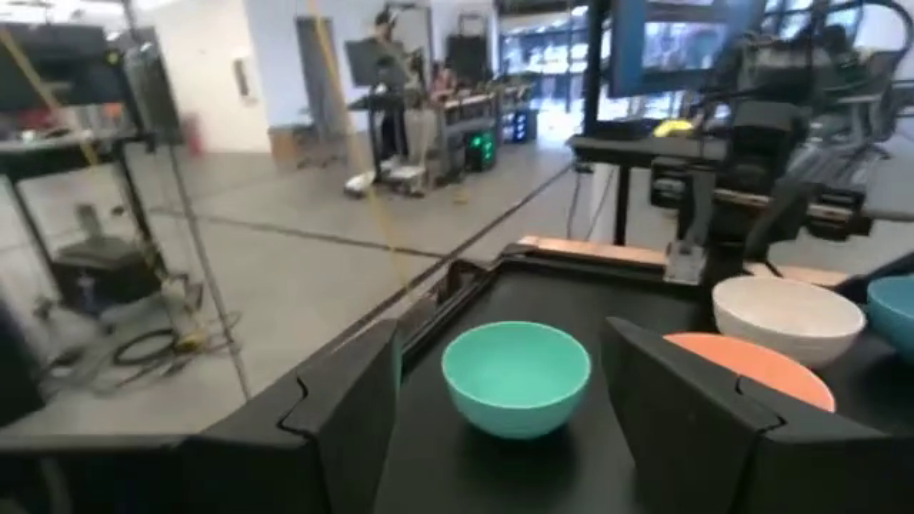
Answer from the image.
Ignoring sideways offset, the turquoise bowl at column 516, row 364 is ahead of the fingertips along the gripper's pointing direction by 370 millimeters.
Compared with the fingertips, the turquoise bowl at column 516, row 364 sits off to the side by 53 millimeters to the right.
